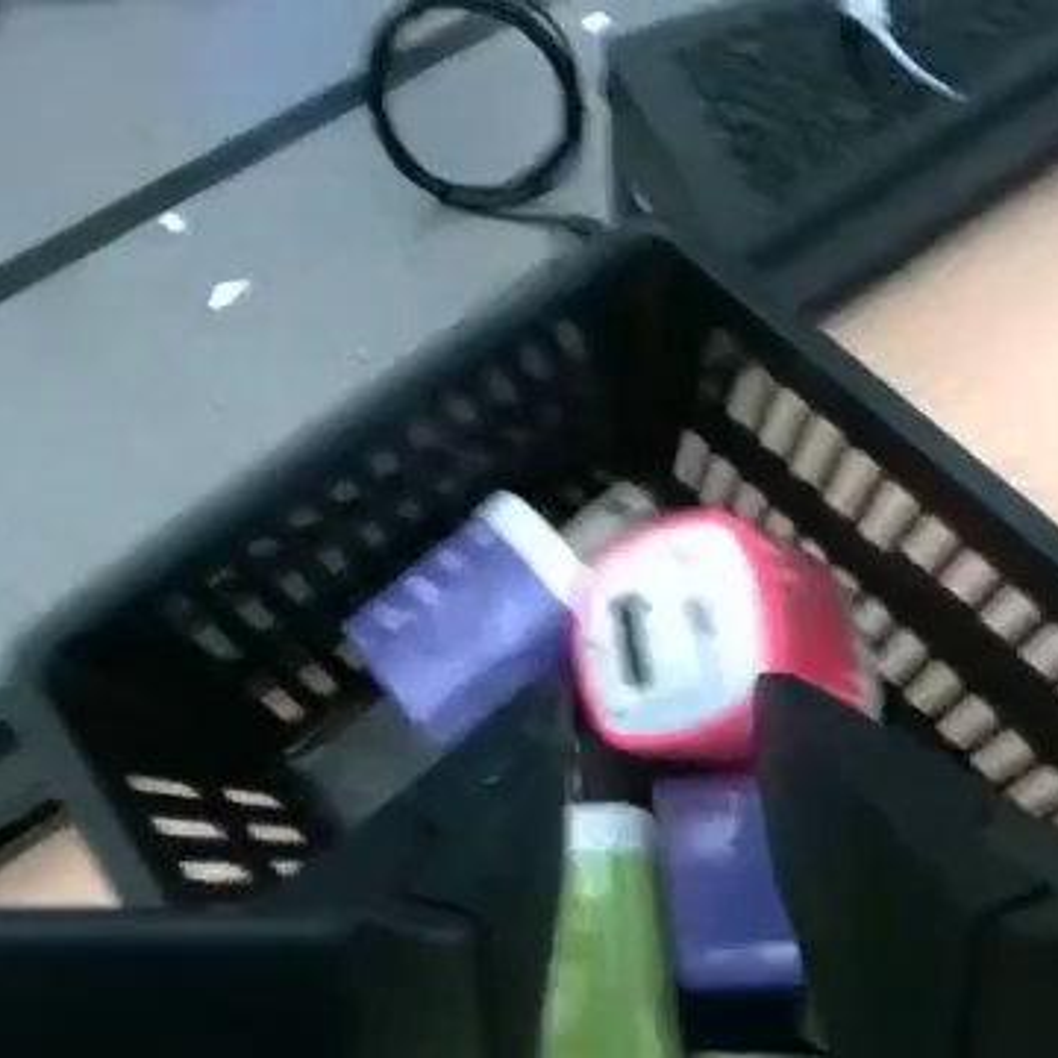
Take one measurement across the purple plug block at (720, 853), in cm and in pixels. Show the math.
Real span ≈ 2.5 cm
Edges: (707, 776), (743, 988)
Apparent span = sqrt((743 - 707)^2 + (988 - 776)^2) = 215 px
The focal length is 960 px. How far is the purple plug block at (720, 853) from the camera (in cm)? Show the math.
Depth = focal length * real span / apparent span = 960 * 2.5 / 215 = 11.2 cm
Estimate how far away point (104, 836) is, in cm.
10.4
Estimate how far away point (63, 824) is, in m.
0.16
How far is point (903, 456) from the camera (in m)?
0.12
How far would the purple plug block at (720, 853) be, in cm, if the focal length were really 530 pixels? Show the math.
Depth = focal length * real span / apparent span = 530 * 2.5 / 215 = 6.2 cm
